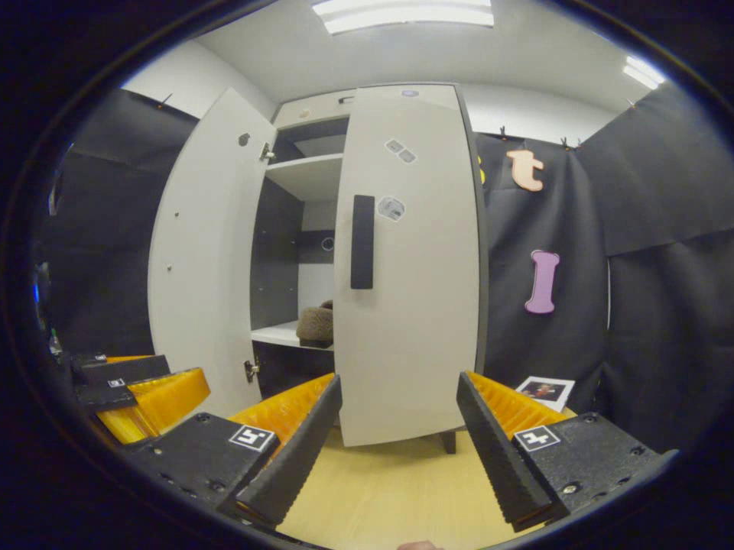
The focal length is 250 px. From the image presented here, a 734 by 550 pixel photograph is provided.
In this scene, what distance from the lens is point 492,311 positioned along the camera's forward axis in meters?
0.896

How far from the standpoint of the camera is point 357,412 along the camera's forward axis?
1.209 feet

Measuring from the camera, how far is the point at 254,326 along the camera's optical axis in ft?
1.783

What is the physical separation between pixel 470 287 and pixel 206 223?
0.515 m

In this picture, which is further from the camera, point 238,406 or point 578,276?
point 578,276

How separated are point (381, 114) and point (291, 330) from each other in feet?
2.011

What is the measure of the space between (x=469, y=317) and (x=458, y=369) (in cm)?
11.3

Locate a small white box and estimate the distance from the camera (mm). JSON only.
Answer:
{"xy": [543, 389], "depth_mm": 524}

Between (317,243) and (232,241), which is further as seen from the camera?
(317,243)

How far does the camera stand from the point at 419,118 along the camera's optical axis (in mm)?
427

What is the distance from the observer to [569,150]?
0.789 meters

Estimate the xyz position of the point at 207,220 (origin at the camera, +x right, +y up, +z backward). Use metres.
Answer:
(-0.311, 0.119, -0.387)

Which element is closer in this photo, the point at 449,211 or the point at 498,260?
the point at 449,211

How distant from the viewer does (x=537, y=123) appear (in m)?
0.885

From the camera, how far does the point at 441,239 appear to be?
0.409m

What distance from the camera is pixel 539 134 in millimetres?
876

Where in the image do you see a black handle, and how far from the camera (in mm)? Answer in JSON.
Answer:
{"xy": [362, 241], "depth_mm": 361}

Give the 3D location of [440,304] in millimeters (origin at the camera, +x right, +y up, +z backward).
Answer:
(126, -57, -402)

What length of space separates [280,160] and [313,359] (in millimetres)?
701
